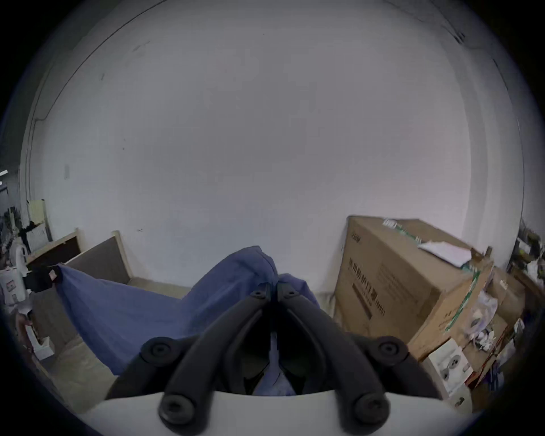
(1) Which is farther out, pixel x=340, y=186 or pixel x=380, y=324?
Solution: Pixel x=340, y=186 is more distant.
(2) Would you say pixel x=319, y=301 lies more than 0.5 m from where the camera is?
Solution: Yes
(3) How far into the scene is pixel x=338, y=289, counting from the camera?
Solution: 0.844 m or so.
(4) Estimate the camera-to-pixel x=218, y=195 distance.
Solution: 0.754 m.
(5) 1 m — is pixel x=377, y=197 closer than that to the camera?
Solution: Yes
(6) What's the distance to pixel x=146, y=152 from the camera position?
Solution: Approximately 0.690 m.
